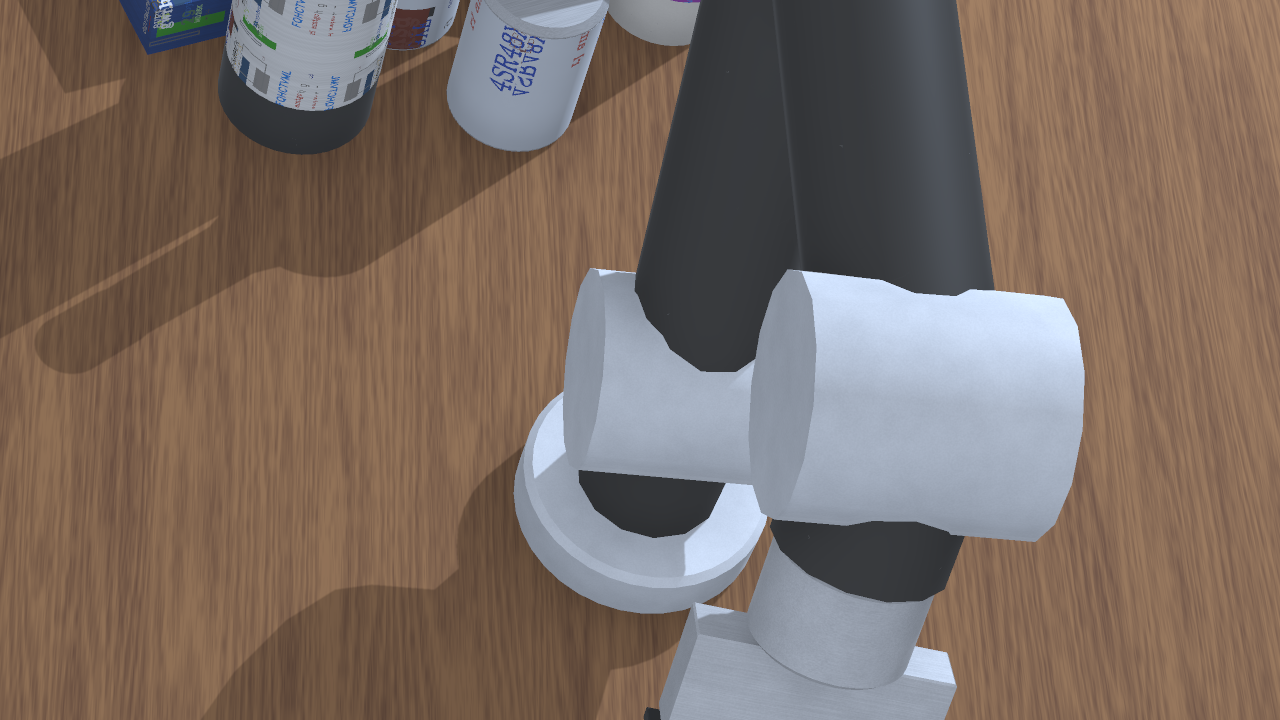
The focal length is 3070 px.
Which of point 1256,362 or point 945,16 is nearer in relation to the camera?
point 945,16

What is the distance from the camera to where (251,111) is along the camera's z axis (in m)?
1.71

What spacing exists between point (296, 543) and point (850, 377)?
1.575 ft

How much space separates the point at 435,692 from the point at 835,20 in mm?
454

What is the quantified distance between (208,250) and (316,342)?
0.265 ft

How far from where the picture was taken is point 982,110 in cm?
186.1

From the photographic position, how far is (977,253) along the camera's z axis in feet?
4.09

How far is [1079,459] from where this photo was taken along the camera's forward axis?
1729mm

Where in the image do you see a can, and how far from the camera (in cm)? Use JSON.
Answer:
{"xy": [522, 69], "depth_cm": 169.7}

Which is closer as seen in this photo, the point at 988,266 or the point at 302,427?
the point at 988,266

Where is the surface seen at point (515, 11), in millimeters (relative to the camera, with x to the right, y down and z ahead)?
(-68, -190, 1674)

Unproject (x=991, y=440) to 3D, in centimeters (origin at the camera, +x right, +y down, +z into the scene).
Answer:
(13.8, 3.1, 120.2)

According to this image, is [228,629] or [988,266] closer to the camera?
[988,266]

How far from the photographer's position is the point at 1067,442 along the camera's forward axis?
1.21 m

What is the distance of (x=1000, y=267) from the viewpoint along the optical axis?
1795 millimetres

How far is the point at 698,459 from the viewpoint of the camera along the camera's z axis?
1.51m

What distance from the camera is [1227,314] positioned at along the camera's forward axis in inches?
71.42

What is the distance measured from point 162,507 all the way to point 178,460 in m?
0.03
